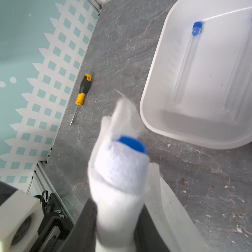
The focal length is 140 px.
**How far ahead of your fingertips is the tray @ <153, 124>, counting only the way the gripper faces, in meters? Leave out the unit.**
0.148

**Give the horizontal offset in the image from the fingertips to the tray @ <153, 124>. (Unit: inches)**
right 2.7

